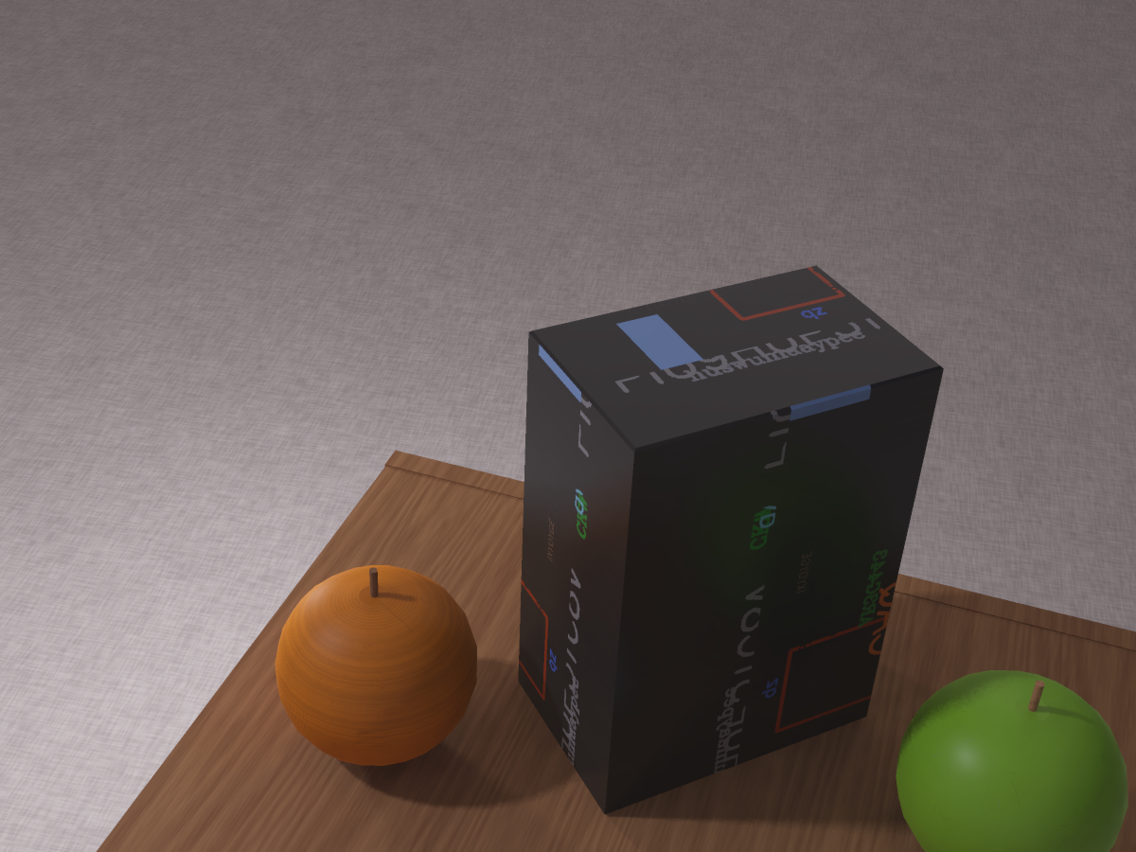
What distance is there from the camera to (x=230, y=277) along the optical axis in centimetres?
173.2

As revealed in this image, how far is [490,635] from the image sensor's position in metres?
0.538

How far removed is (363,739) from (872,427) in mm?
178

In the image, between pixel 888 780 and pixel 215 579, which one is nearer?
pixel 888 780

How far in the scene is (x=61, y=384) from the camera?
5.064ft

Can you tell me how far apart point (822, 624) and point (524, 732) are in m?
0.106

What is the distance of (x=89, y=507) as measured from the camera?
4.544ft

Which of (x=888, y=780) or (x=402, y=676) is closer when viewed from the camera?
(x=402, y=676)

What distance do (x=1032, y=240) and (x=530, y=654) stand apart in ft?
5.041

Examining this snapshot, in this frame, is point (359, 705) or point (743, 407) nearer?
point (743, 407)

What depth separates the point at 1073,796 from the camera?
421mm

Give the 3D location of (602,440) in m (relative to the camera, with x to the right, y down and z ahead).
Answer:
(0.009, 0.004, 0.408)

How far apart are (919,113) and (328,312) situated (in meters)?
0.989

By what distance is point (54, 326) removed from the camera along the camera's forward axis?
1633 mm

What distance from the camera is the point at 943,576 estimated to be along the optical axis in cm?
135.5

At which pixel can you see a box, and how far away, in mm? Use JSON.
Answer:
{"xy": [714, 524], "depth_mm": 421}

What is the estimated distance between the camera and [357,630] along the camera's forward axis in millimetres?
456

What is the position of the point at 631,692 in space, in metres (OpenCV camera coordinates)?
(0.019, 0.079, 0.446)
